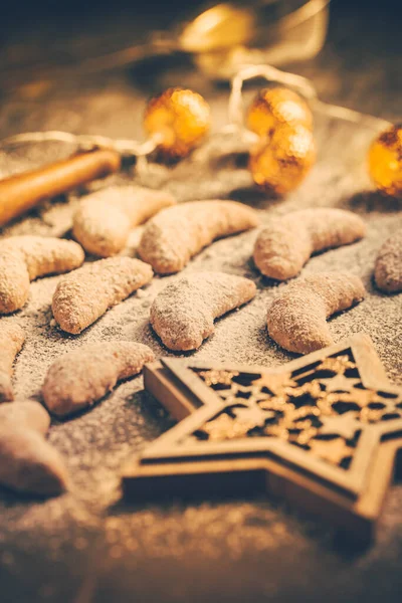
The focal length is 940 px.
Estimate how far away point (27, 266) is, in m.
0.399
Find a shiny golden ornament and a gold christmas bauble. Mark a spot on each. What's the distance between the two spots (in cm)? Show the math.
Shiny golden ornament: pixel (178, 121), depth ≈ 47.5 cm
Gold christmas bauble: pixel (282, 159), depth ≈ 44.2 cm
Gap in the image plane ≈ 5.6 cm
Depth gap = 47.5 − 44.2 = 3.3 cm
Straight-line distance = √(gap in the image plane² + depth gap²) = √(5.6² + 3.3²) = 6.5 cm
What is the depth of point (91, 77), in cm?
60.4
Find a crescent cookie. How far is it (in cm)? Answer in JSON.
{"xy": [190, 231], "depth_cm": 41.3}
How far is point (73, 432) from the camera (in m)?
0.334
